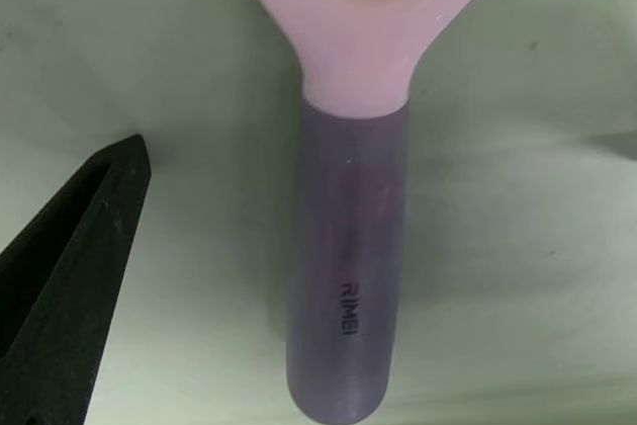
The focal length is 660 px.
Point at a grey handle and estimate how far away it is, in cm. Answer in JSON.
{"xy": [353, 149], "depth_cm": 10.6}
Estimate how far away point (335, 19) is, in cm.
9.5
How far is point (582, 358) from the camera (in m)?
0.170
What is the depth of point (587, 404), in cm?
18.4
